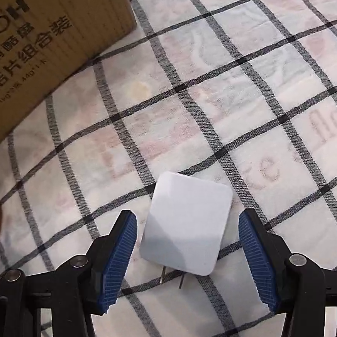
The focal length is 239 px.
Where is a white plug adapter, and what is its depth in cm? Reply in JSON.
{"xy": [188, 226], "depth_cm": 12.8}
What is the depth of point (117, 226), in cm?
10.0
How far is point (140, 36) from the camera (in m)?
0.18
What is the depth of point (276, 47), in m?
0.17
